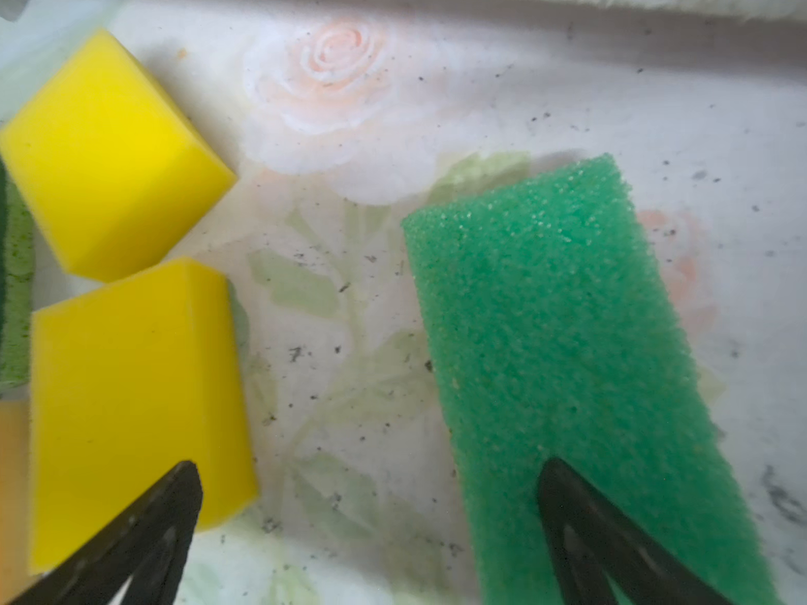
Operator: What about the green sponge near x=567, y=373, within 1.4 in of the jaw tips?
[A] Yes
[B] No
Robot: B
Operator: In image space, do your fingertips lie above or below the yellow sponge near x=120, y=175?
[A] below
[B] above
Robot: A
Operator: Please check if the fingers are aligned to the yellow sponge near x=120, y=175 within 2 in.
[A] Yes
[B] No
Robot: B
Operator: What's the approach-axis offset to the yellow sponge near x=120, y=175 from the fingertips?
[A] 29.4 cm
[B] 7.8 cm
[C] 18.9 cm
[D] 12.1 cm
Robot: B
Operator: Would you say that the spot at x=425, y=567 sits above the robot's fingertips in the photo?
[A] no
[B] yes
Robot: A
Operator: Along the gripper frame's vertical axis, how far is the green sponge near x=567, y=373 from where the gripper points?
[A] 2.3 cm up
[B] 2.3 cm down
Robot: A
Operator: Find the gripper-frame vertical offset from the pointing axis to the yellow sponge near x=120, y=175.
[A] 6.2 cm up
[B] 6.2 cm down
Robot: A
